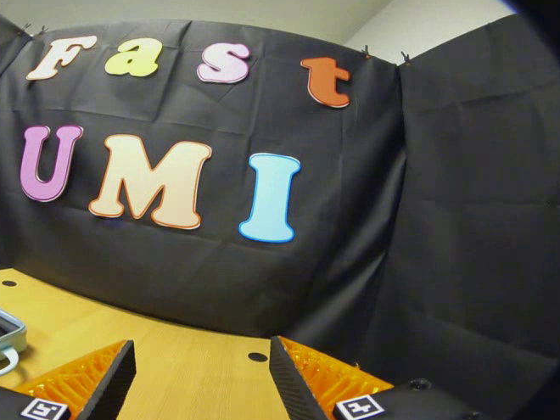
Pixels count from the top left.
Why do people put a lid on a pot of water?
A lid traps heat, so the water boils sooner.
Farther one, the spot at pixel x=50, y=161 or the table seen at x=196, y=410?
spot at pixel x=50, y=161
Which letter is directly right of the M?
The blue letter I is to the right of the M.
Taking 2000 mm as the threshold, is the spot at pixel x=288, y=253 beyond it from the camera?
nope
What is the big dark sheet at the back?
It is a black cloth hung up as a backdrop.
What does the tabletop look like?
It is a light, yellowish wood-look surface with a few dark round spots.
